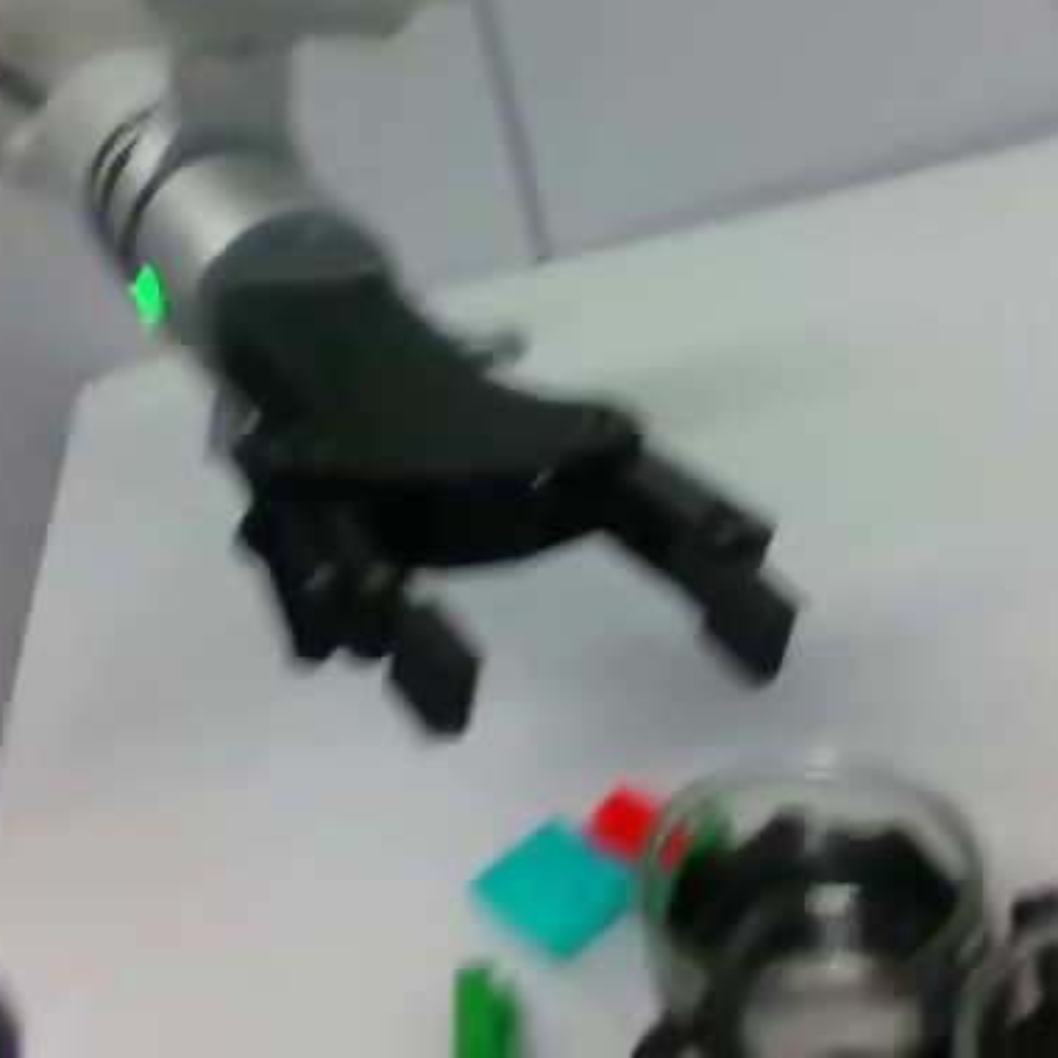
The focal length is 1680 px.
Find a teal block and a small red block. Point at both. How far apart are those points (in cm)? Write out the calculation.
Teal block: pixel (555, 889), depth ≈ 41.9 cm
Small red block: pixel (619, 828), depth ≈ 44.0 cm
Difference in the image plane ≈ 2.0 cm
Depth difference = 44.0 - 41.9 = 2.1 cm
Straight-line distance = √(difference in the image plane² + depth difference²) = √(2.0² + 2.1²) = 2.9 cm
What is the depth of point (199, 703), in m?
0.543
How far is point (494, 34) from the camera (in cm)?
77.2
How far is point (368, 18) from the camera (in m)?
0.456
